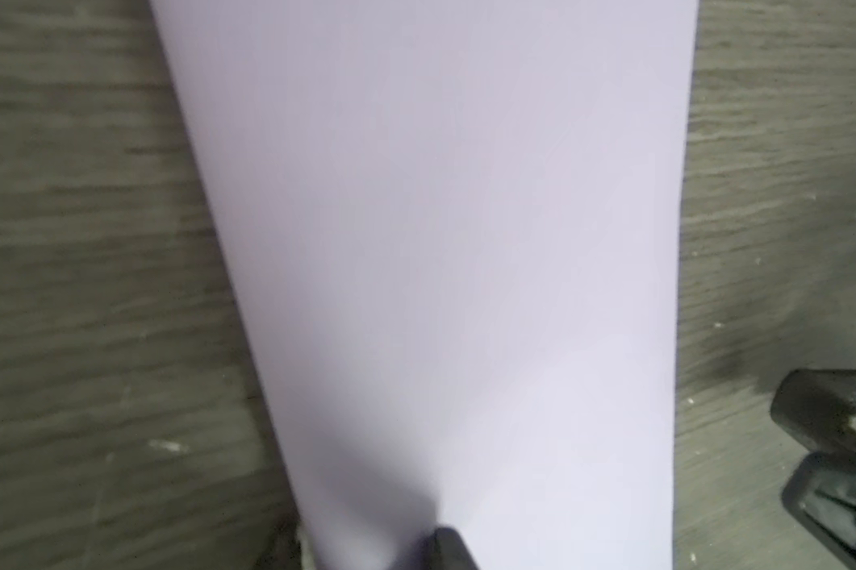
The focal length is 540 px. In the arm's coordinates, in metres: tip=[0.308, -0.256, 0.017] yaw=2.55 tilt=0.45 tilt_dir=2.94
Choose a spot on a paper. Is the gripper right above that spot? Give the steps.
Paper: pixel (428, 8)
Where the gripper would land: (352, 567)
Offset right in the image ≈ 0.012 m
Offset up in the image ≈ 0.085 m
Image right, in the arm's axes = (cos(yaw), sin(yaw)) = (cos(2.55), sin(2.55)) = (-0.830, 0.558)
Image up, in the arm's axes = (-sin(yaw), cos(yaw)) = (-0.558, -0.830)
Move = offset right × image right + offset up × image up = 0.012 × (-0.830, 0.558) + 0.085 × (-0.558, -0.830) = (-0.057, -0.064) m
Goal = tip + move = (0.308, -0.256) + (-0.057, -0.064) = (0.251, -0.320) m
Length of the move = √((-0.057)² + (-0.064)²) = 0.086 m
Lined up (within 0.02 m)? 0.086 ≥ 0.02, so no
